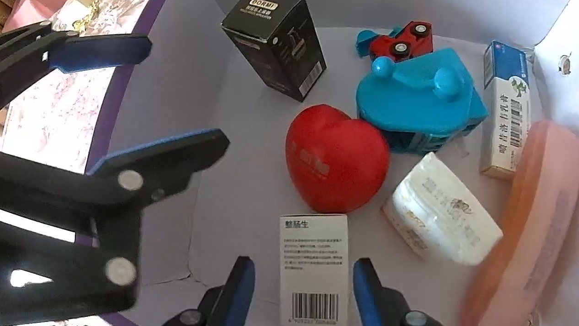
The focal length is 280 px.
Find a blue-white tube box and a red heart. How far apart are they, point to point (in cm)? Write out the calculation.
Blue-white tube box: pixel (506, 105), depth ≈ 15.7 cm
Red heart: pixel (334, 161), depth ≈ 15.6 cm
Difference across the image ≈ 13.5 cm
Depth difference = 15.7 − 15.6 = 0.1 cm
Straight-line distance = √(difference across the image² + depth difference²) = √(13.5² + 0.1²) = 13.5 cm
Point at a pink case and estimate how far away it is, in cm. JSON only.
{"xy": [535, 220], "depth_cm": 12.3}
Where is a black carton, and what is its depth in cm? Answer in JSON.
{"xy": [275, 41], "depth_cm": 13.9}
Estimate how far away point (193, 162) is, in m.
0.097
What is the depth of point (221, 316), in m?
0.080
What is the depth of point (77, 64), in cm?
9.4
